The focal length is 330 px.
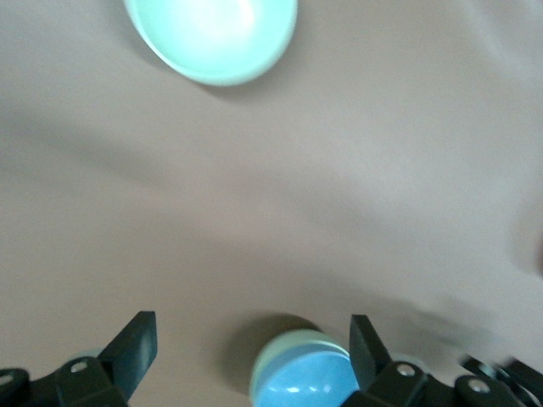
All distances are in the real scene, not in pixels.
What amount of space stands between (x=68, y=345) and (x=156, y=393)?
12.7cm

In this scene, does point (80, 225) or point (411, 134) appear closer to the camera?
point (80, 225)

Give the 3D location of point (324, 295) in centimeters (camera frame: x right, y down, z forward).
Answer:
(6.6, 11.7, 43.4)

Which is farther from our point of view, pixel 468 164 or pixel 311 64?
pixel 468 164

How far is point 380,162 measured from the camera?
1.290 ft

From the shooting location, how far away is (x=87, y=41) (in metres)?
0.303

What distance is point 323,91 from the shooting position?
14.03 inches

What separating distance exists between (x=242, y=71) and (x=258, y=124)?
0.076 m

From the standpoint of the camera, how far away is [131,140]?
33.5 cm

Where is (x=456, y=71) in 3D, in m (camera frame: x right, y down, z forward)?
(0.212, -0.158, 0.379)

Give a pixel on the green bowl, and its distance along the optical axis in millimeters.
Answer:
[288,342], 397 millimeters

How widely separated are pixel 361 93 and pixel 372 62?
0.034 meters

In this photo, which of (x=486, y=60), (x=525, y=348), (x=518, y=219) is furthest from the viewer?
(x=525, y=348)

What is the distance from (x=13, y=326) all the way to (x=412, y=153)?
50.4cm

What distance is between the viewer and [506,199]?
1.458 feet

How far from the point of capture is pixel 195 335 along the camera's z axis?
0.414 metres

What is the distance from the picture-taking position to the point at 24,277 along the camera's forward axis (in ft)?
1.161

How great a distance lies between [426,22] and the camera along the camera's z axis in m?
0.356
